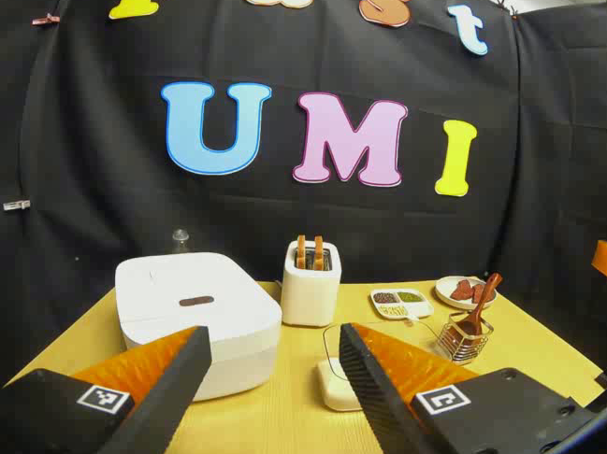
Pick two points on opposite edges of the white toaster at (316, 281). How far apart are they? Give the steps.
Physical span ≈ 12.2 cm
Edges: (283, 278), (340, 284)
Span in the image = √((340 - 283)² + (284 - 278)²) = 57 px
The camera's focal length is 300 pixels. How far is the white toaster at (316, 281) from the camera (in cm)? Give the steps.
Distance = focal length · physical span / span in the image = 300 · 12.2 / 57 = 64.2 cm
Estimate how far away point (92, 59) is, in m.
0.76
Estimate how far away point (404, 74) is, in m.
0.84
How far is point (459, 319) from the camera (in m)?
0.49
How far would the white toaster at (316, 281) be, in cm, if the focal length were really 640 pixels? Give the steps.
Distance = focal length · physical span / span in the image = 640 · 12.2 / 57 = 137.0 cm
